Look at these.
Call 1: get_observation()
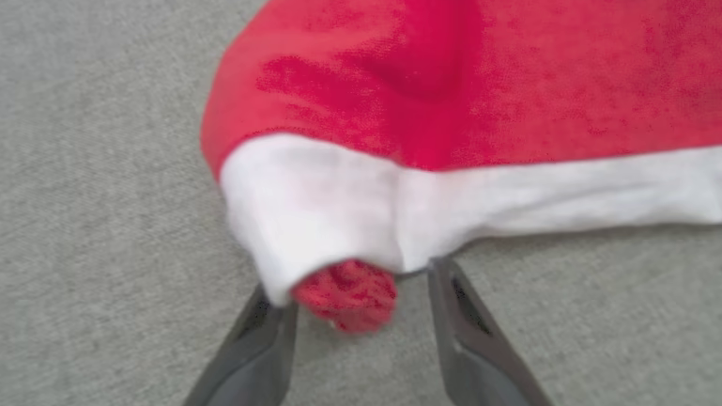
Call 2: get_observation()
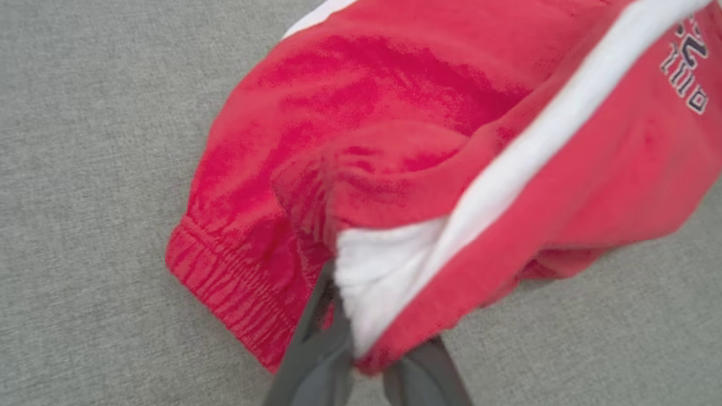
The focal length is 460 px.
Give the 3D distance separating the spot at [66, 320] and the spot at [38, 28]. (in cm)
14.3cm

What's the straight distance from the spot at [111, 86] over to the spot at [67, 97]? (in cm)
1.8cm

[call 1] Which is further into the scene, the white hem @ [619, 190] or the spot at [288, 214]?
the white hem @ [619, 190]

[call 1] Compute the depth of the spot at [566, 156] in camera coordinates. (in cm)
11.5cm

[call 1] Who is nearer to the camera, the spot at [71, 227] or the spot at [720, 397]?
the spot at [720, 397]

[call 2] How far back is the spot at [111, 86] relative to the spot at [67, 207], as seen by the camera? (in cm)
3.2cm

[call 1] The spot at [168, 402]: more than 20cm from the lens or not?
no

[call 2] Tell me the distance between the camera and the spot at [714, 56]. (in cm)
24.4cm

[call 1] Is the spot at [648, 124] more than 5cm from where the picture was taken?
yes

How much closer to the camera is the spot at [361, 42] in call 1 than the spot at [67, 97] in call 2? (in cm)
9.4cm

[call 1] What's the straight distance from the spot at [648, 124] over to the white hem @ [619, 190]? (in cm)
2.0cm

